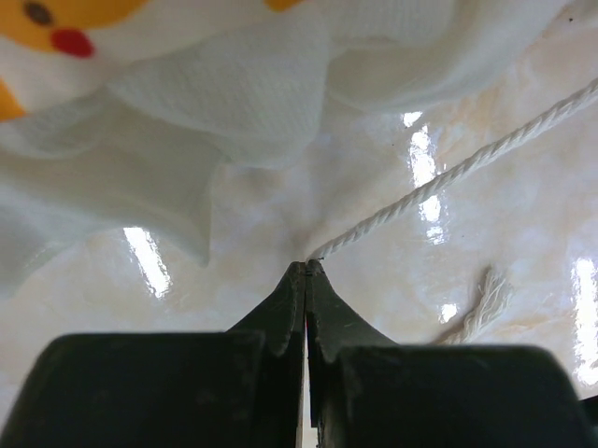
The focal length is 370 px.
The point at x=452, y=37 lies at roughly 13.9 cm from the camera.
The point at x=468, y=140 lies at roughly 15.1 cm from the camera.
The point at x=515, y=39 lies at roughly 13.9 cm from the camera.
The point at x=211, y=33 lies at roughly 13.2 cm from the camera.
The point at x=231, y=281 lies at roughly 16.0 cm from the camera.
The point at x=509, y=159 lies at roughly 15.5 cm from the camera.
